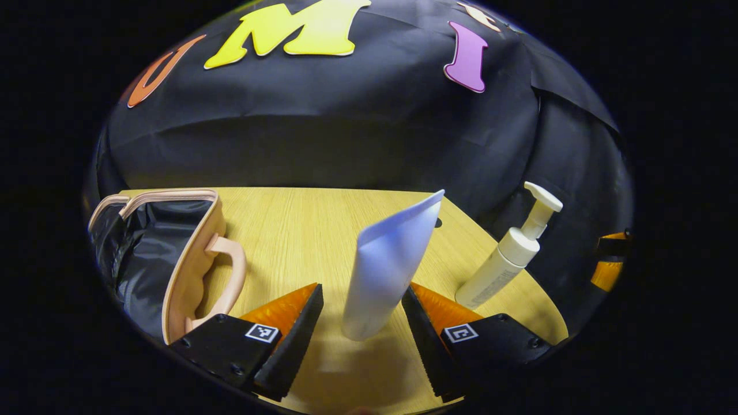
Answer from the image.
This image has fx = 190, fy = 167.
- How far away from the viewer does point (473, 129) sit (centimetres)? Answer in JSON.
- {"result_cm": 37}
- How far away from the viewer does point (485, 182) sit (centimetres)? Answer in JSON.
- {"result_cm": 48}
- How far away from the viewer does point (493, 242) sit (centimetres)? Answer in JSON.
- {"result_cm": 32}
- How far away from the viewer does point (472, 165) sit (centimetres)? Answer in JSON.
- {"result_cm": 43}
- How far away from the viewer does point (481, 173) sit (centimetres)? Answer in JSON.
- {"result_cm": 45}
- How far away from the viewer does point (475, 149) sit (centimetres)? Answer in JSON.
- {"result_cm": 41}
